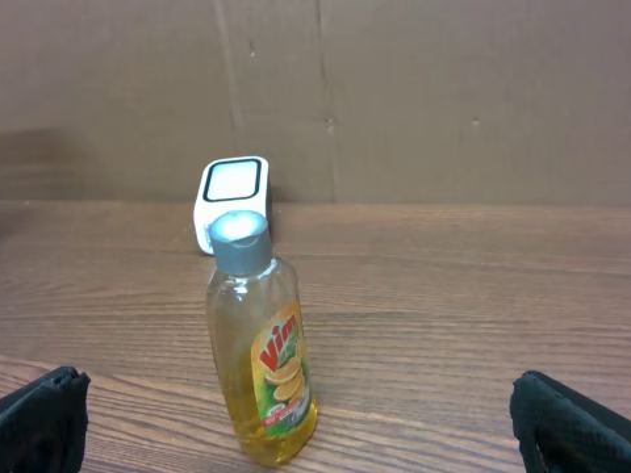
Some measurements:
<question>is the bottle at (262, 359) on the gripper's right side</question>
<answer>No.</answer>
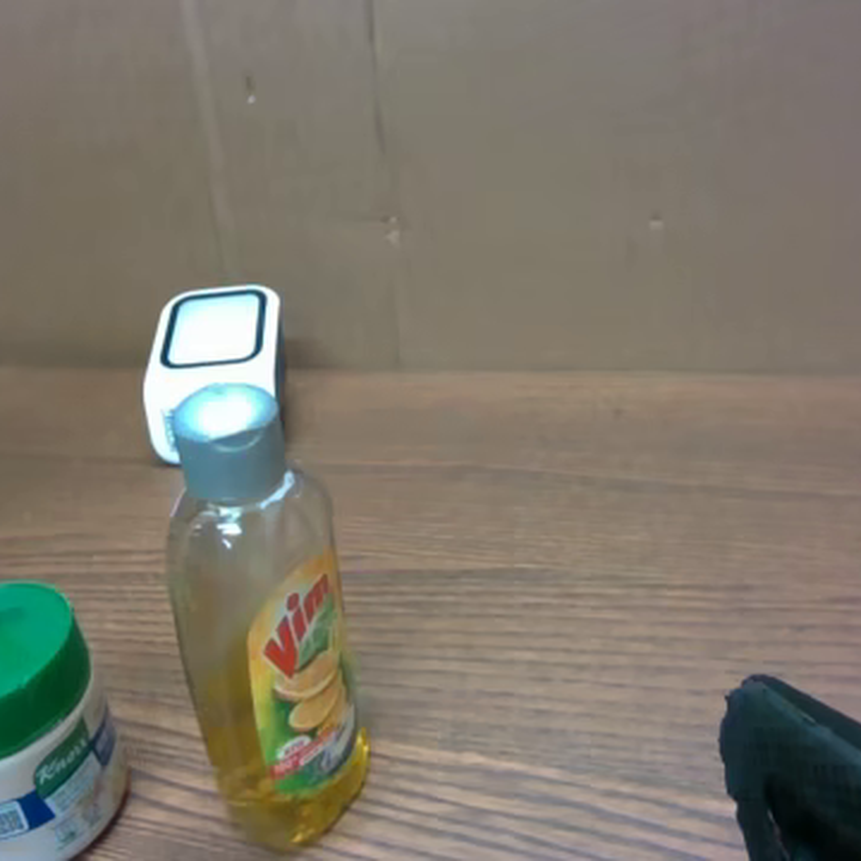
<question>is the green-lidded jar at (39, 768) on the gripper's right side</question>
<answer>No.</answer>
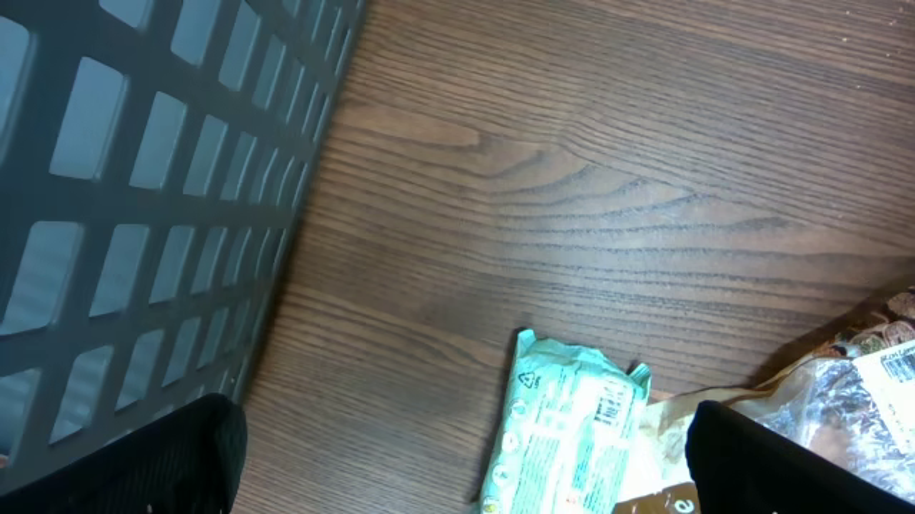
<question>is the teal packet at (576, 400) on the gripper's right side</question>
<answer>Yes.</answer>
